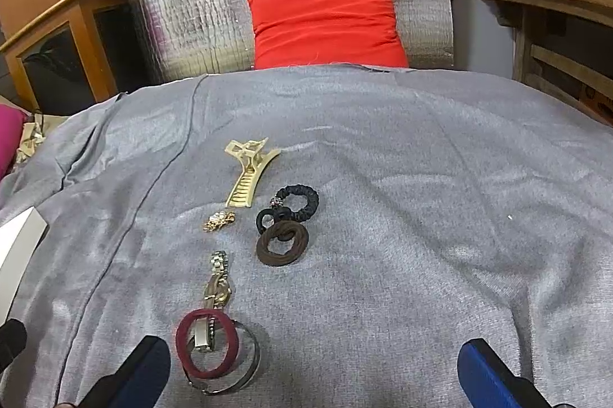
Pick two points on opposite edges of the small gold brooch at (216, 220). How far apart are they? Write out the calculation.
Physical size: about 3.8 cm
Edges: (202, 228), (233, 212)
Apparent size = sqrt((233 - 202)^2 + (228 - 212)^2) = 35 px
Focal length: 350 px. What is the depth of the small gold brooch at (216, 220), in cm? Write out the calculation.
Distance from the camera = focal length * physical size / apparent size = 350 * 3.8 / 35 = 38.0 cm
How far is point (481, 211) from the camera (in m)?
0.30
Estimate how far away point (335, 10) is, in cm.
77.9
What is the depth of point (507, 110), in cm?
45.7
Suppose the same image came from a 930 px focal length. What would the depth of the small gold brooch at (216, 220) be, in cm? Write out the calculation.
Distance from the camera = focal length * physical size / apparent size = 930 * 3.8 / 35 = 101.0 cm
